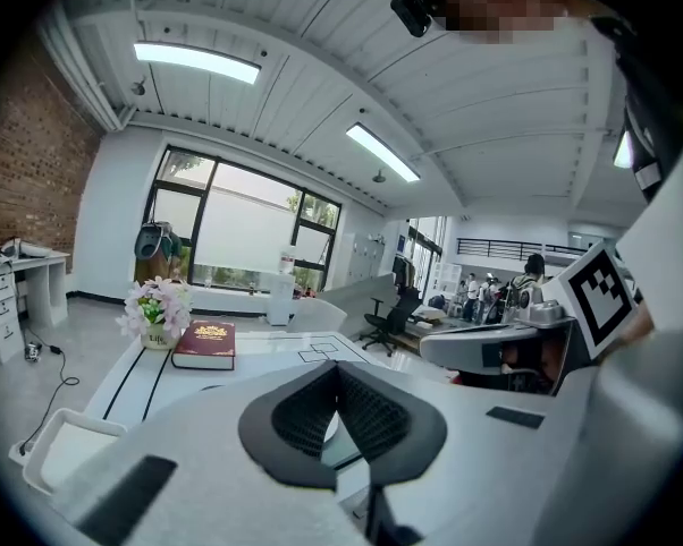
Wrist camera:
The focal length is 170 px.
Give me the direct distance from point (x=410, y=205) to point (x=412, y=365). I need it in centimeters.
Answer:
That's roughly 334.0 cm.
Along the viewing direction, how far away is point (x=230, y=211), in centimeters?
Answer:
Maybe 253.1 cm.
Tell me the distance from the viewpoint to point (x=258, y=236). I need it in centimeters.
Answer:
Somewhere near 287.7 cm.
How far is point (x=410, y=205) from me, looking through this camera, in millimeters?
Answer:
The depth is 3732 mm.
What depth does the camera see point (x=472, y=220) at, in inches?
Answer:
Depth: 176.0 in.
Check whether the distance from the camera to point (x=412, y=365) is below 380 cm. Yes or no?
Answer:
Yes
